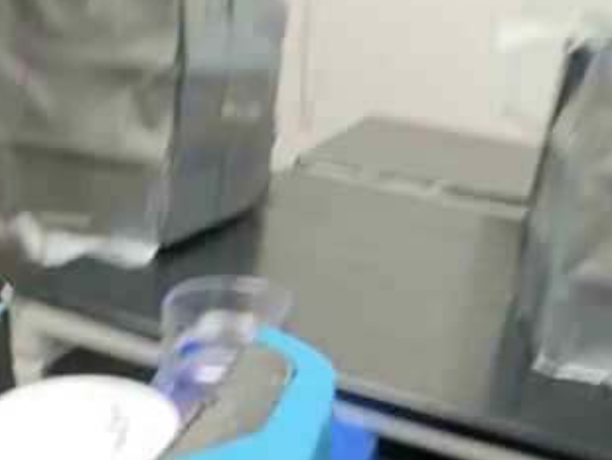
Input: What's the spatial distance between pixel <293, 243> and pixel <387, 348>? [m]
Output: 0.111 metres
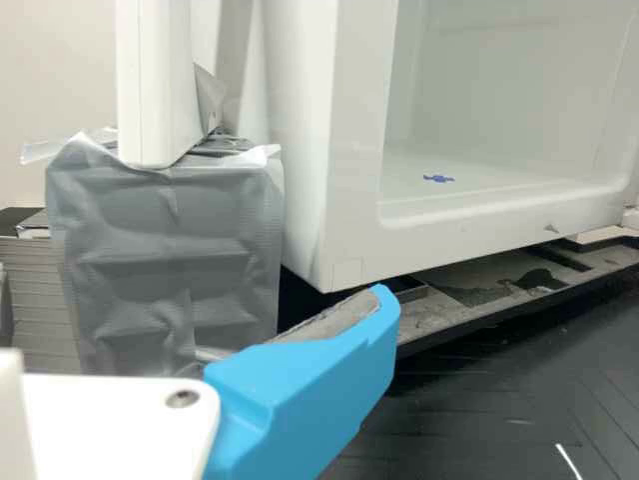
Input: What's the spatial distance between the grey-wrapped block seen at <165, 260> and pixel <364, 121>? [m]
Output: 0.111 metres
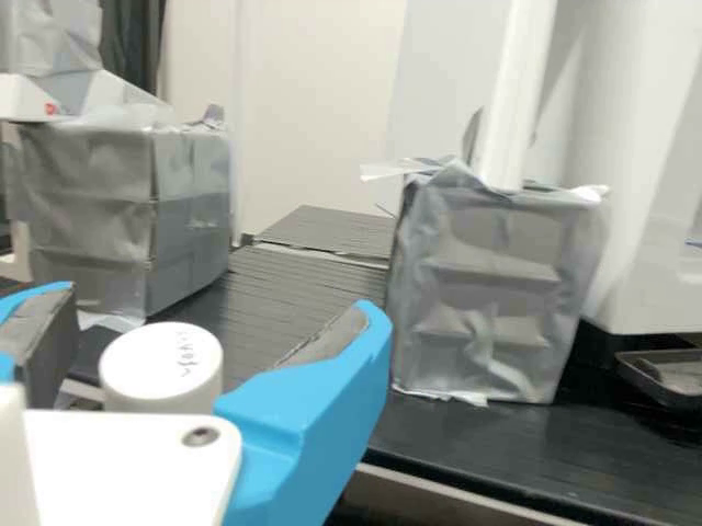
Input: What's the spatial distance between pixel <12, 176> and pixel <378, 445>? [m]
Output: 0.273 metres
